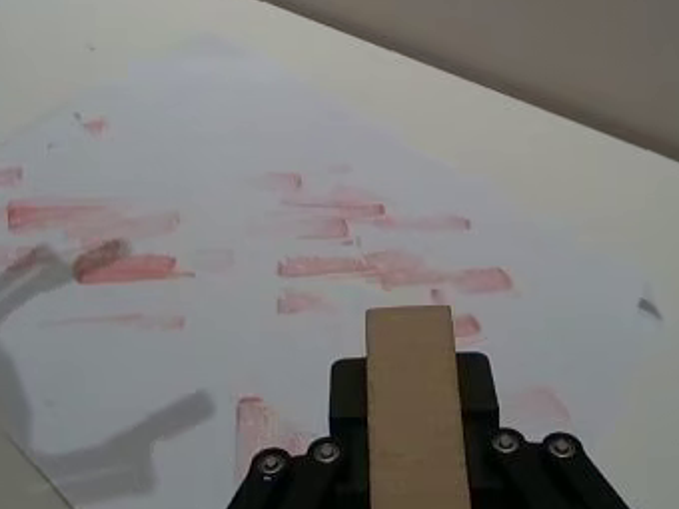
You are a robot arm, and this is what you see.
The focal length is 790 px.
Q1. Estimate the distance between the camera and the stamp seen at (412, 424). Answer in metres.
A1. 0.148

Q2. I want to know how far the spot at (592, 294) is from the camera. Answer in metres.
A2. 0.329

Q3. Which has more distance from the camera: the spot at (492, 0) or the spot at (478, 296)?
A3. spot at (492, 0)

